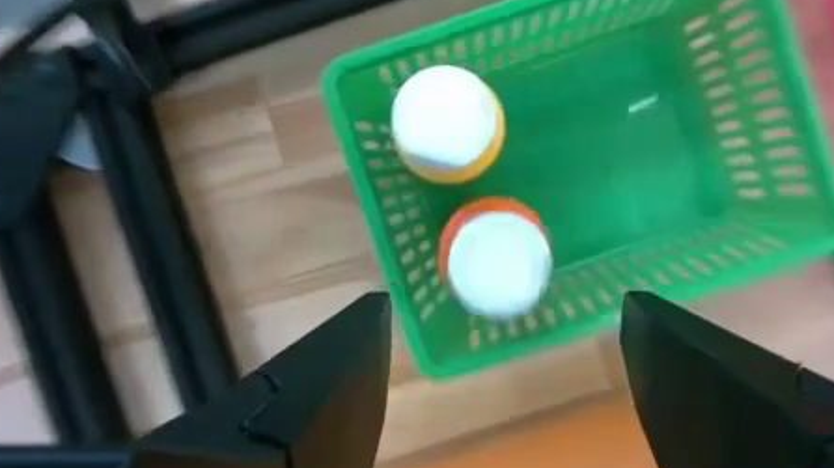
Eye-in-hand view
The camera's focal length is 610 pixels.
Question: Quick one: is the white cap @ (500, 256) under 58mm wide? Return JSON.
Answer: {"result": true}

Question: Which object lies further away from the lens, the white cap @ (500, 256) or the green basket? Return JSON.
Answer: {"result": "green basket"}

